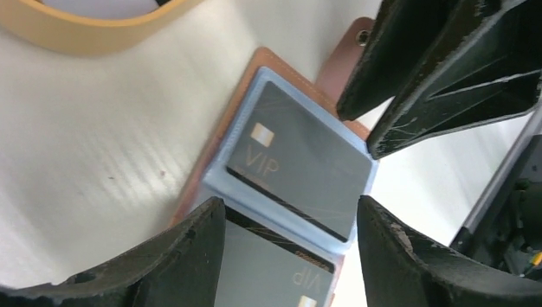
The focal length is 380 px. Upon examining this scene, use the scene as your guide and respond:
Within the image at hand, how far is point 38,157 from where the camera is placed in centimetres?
14.5

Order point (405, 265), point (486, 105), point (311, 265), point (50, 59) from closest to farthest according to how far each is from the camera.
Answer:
point (405, 265)
point (50, 59)
point (486, 105)
point (311, 265)

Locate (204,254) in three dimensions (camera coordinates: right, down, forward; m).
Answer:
(-0.020, 0.030, 0.113)

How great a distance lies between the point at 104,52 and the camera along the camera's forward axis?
0.512 feet

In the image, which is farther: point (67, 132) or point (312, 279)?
point (312, 279)

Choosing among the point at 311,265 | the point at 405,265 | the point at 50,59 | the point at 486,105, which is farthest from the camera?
the point at 311,265

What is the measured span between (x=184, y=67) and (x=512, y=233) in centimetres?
31.0

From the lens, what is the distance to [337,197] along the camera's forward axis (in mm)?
209

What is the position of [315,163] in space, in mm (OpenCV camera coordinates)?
(25, 6, 204)

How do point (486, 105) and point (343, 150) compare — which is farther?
point (343, 150)

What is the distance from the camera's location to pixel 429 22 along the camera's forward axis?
0.18 meters

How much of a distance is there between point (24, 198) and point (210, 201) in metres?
0.07

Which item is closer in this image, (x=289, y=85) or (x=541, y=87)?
(x=541, y=87)

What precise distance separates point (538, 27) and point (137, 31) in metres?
0.15

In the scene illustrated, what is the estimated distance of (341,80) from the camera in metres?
0.22

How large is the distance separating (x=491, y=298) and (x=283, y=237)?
147 millimetres

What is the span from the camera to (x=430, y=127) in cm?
17.4

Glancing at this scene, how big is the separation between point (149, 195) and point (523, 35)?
17.3cm

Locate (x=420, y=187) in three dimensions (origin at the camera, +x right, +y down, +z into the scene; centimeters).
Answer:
(11.0, 2.5, 26.9)

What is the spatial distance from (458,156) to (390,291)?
24.2 cm

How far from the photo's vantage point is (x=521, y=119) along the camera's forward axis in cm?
37.0

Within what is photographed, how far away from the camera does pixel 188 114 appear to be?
7.02 inches

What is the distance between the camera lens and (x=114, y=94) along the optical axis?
0.16 m
